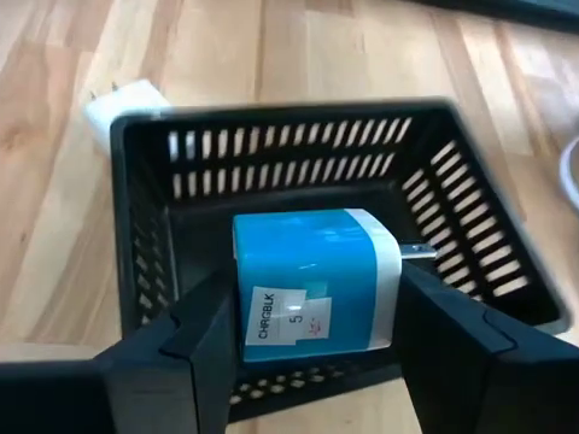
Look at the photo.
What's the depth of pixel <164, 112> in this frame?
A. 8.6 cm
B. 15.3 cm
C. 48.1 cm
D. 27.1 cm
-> B
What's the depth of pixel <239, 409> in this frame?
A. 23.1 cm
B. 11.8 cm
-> B
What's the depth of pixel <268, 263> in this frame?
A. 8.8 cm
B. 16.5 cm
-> A
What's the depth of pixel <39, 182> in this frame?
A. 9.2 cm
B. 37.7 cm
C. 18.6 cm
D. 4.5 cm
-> C
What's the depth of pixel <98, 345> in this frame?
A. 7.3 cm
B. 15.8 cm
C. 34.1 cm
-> B
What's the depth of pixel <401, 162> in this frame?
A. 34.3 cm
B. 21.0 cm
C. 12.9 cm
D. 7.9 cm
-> B
